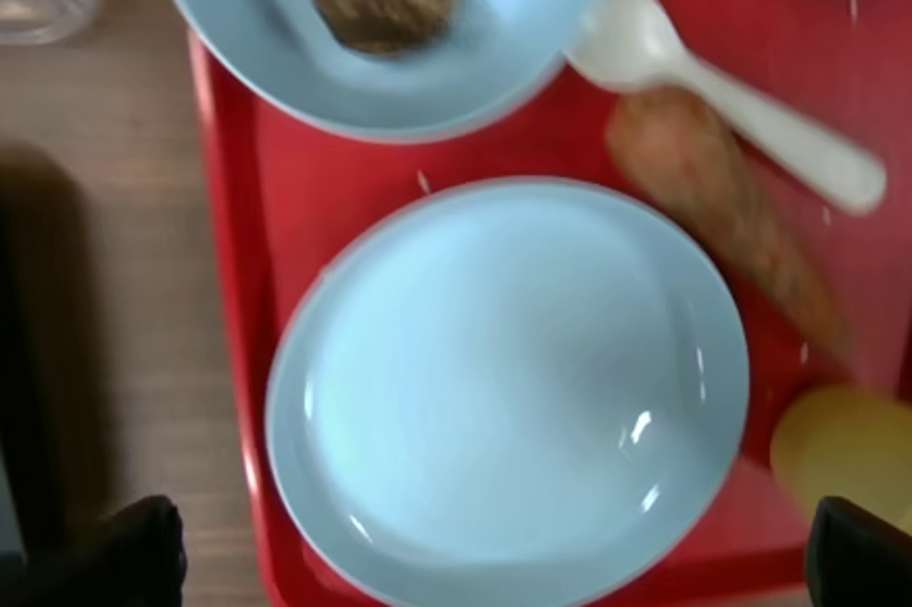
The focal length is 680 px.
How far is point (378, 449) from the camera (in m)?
0.267
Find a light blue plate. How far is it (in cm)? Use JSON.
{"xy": [510, 382], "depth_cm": 27.0}
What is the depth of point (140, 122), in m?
0.221
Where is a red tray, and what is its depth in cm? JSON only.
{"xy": [896, 53], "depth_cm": 25.7}
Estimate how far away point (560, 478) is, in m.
0.288
